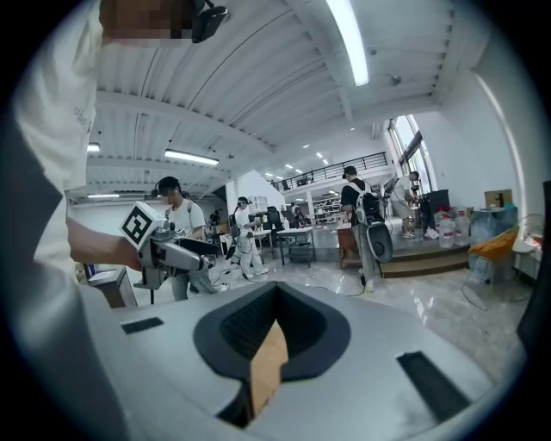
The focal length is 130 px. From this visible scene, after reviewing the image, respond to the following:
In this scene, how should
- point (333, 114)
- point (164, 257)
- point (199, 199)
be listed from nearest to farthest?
point (164, 257) < point (333, 114) < point (199, 199)

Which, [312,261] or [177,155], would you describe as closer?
[177,155]

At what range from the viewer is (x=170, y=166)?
2712 mm

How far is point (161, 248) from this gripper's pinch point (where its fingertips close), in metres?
0.21

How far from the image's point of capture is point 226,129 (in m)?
2.00

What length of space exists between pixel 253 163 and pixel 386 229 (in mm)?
3329

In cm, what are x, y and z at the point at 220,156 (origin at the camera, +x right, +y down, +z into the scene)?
(-142.9, -150.0, 304.2)

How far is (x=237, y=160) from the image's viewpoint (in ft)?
11.37

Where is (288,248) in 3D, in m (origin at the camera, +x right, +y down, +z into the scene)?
(0.307, 0.820, 3.014)

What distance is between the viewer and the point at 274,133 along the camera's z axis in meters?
2.50

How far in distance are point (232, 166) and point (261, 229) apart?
7.054 ft

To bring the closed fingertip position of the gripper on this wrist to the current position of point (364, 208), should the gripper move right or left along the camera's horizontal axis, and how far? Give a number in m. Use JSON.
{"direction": "right", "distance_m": 1.070}

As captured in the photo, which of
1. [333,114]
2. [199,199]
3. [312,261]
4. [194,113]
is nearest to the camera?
[194,113]

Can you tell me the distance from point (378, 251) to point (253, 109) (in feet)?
8.92

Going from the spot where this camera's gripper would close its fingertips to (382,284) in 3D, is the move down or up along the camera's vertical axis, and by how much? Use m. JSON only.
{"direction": "down", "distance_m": 0.889}

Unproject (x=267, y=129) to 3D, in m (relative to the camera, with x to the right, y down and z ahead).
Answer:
(-0.175, -1.714, 2.346)

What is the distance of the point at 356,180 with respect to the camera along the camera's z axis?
1602 mm

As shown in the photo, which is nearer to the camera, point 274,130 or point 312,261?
point 274,130

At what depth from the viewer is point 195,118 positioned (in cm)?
151.4

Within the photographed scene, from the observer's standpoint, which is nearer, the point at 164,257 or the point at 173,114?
the point at 164,257

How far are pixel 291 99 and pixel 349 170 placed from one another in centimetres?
144.3

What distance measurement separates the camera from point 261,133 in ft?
8.05

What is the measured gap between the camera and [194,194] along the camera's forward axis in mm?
4892

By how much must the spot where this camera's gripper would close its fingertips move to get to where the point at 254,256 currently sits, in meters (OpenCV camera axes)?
(-0.418, 0.778, 2.351)

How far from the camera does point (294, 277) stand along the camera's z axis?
215.2 cm

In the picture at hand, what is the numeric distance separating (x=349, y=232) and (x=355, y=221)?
1.798 ft

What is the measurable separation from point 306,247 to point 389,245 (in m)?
1.64
